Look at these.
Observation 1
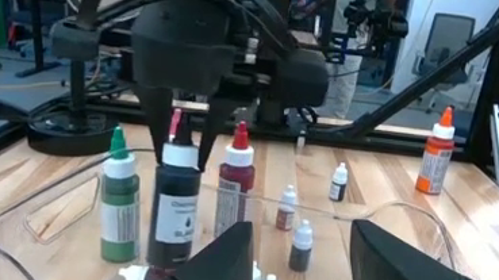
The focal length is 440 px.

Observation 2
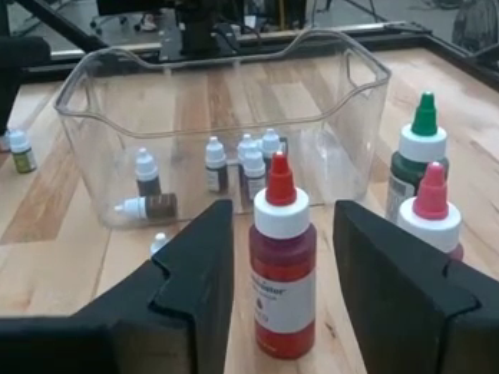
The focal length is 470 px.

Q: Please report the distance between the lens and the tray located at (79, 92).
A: 352 mm
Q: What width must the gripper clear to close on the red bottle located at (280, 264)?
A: 33 mm
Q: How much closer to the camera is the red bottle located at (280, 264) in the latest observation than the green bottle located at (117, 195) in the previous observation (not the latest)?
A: 144 mm
